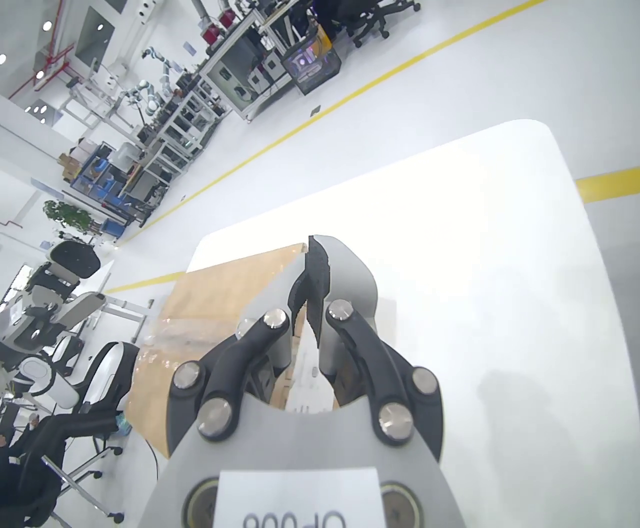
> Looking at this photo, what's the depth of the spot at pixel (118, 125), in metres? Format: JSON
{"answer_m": 4.323}
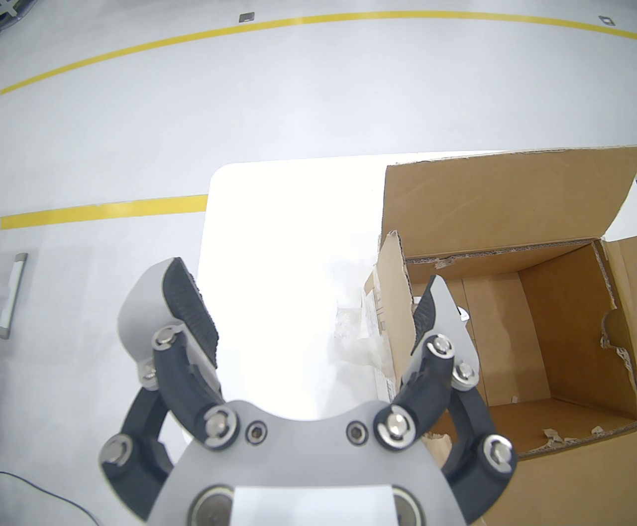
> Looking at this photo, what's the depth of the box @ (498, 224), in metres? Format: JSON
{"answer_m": 0.266}
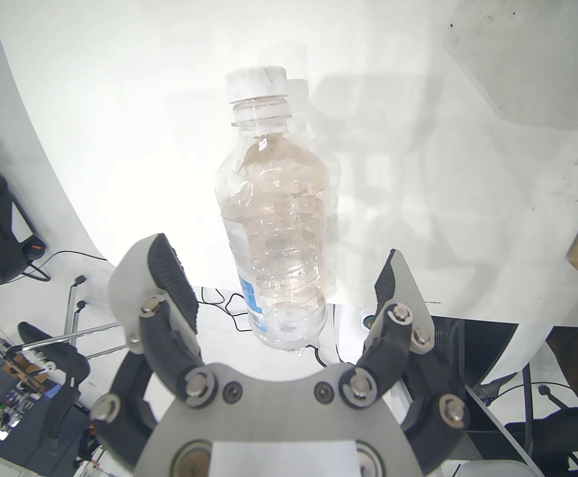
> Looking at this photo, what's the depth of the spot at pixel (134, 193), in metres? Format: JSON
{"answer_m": 0.191}
